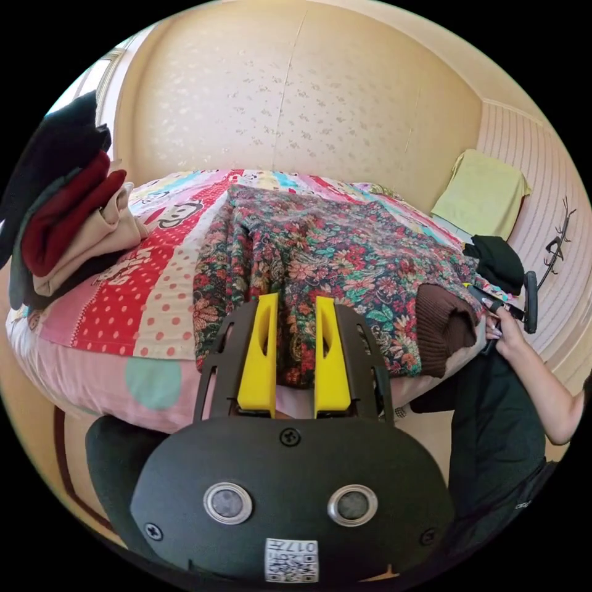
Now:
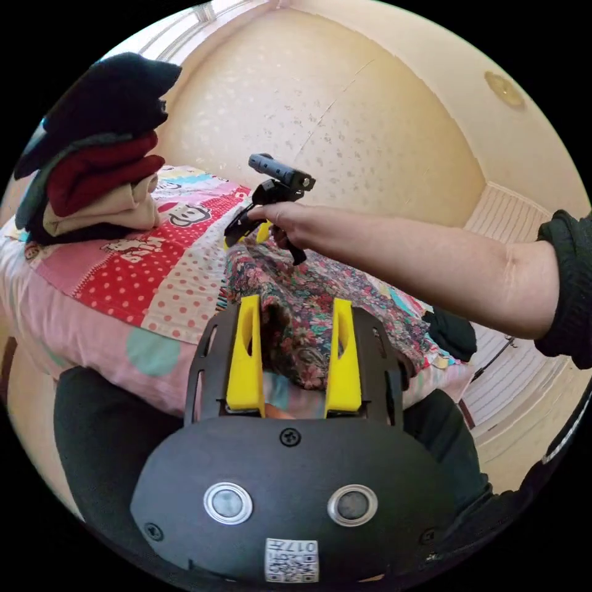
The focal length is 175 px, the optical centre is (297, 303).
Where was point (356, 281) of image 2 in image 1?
[384, 225]
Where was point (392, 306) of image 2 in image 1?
[433, 244]
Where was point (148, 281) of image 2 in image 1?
[136, 299]
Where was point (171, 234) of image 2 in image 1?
[161, 238]
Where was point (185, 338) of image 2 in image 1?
[182, 355]
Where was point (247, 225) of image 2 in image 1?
moved
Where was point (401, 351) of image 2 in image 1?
[460, 296]
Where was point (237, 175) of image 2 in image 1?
[225, 160]
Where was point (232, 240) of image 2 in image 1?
moved
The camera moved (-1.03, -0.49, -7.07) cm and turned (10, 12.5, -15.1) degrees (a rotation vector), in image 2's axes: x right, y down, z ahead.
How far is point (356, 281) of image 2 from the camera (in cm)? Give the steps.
In image 1: (384, 225)
Lens distortion: too large to triangulate
Depth by eye ≈ 59.8 cm
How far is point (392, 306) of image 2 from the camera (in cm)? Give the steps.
In image 1: (433, 244)
Lens distortion: too large to triangulate
Depth by eye ≈ 51.5 cm
